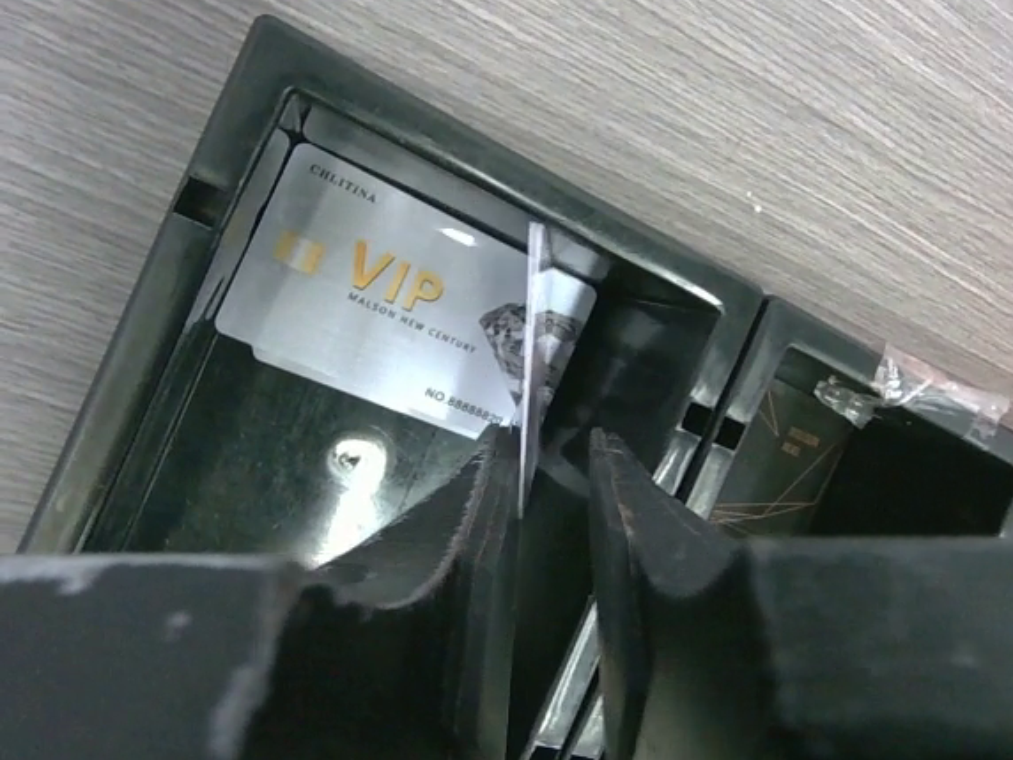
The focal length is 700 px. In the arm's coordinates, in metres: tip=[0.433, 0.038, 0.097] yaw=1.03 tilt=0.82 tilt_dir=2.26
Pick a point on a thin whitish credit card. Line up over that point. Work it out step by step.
Thin whitish credit card: at (372, 294)
Where the gripper would land: (481, 396)
Error right in the picture ~ -0.031 m
Error up in the picture ~ 0.030 m
Picture right, in the arm's axes = (cos(yaw), sin(yaw)) = (cos(1.03), sin(1.03)) = (0.515, 0.857)
Picture up, in the arm's axes = (-sin(yaw), cos(yaw)) = (-0.857, 0.515)
Move = error right * picture right + error up * picture up = -0.031 * (0.515, 0.857) + 0.030 * (-0.857, 0.515) = (-0.042, -0.011) m
New position = tip + move = (0.433, 0.038) + (-0.042, -0.011) = (0.391, 0.027) m
Length of the move = sqrt((-0.042)**2 + (-0.011)**2) = 0.043 m
Lined up to begin with (within 0.02 m)? 0.043 >= 0.02, so no
